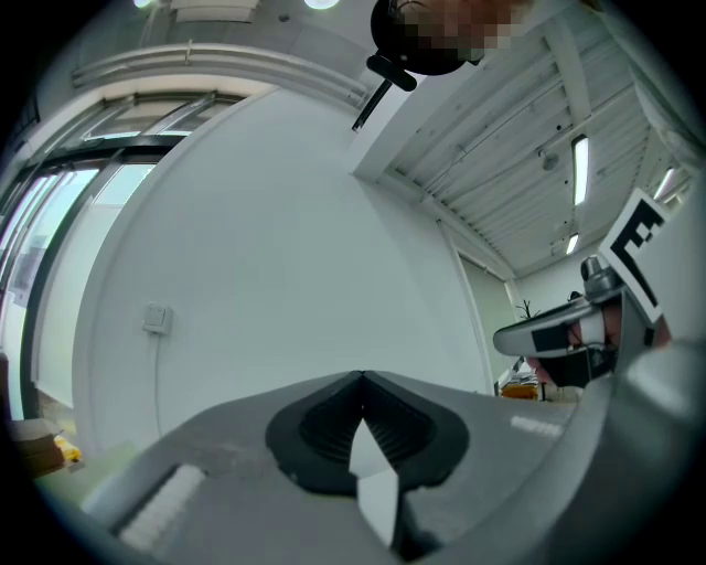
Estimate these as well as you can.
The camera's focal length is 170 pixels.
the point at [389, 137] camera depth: 860 millimetres.
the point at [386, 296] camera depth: 830 millimetres.
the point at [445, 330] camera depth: 1003 millimetres.
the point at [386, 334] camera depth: 743 millimetres.
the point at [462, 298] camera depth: 1328 millimetres.
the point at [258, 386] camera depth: 418 millimetres.
